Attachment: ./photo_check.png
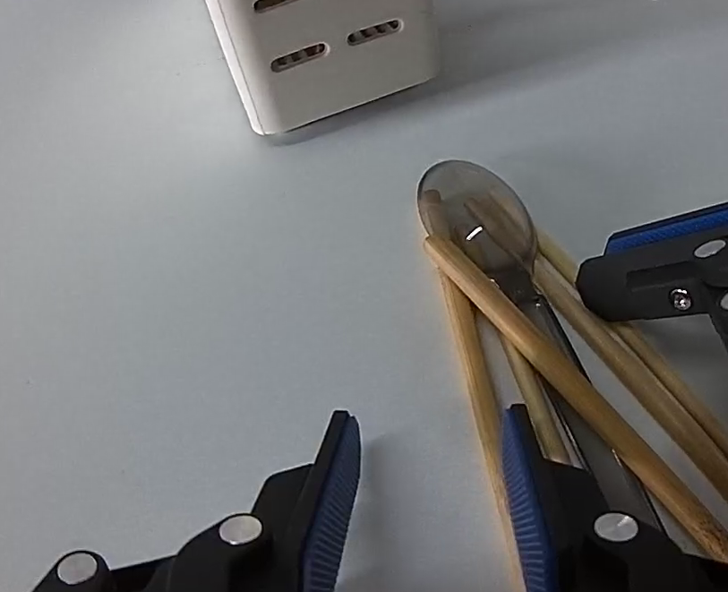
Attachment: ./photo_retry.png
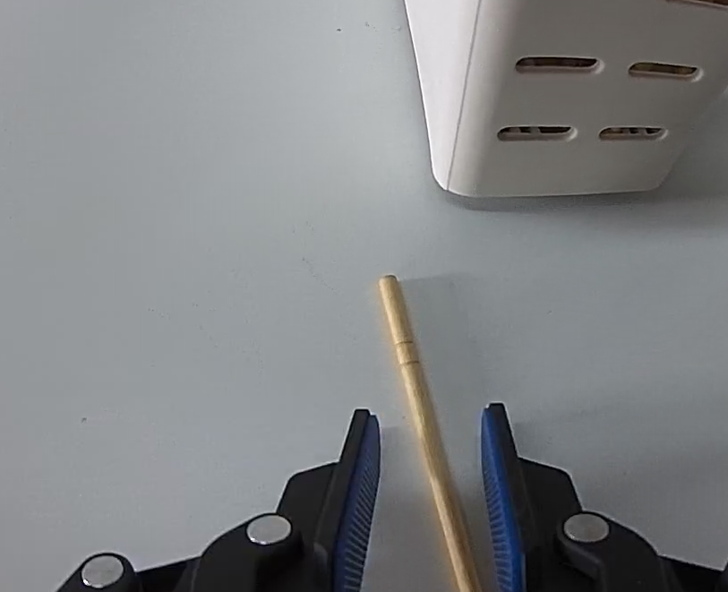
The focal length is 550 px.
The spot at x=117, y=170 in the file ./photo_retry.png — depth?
~18.4 centimeters

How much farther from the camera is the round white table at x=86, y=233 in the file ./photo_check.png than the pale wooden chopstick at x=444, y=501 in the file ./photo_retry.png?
7.6 centimeters

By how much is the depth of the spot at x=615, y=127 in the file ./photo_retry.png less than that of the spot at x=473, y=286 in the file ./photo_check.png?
2.3 centimeters

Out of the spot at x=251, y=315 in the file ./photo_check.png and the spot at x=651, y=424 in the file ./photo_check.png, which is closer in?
the spot at x=651, y=424 in the file ./photo_check.png

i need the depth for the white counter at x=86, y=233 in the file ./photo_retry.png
~17.5 centimeters

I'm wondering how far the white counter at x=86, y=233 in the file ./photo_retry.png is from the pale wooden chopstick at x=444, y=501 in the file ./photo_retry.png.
~14.6 centimeters

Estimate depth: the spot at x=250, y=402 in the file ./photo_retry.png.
~15.2 centimeters

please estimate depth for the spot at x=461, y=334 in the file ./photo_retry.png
~15.6 centimeters

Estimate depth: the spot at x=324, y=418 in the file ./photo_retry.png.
~14.9 centimeters

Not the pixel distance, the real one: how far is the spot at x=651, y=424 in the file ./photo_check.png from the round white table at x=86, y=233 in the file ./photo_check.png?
~22.1 centimeters

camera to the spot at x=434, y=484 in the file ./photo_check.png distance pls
~14.2 centimeters

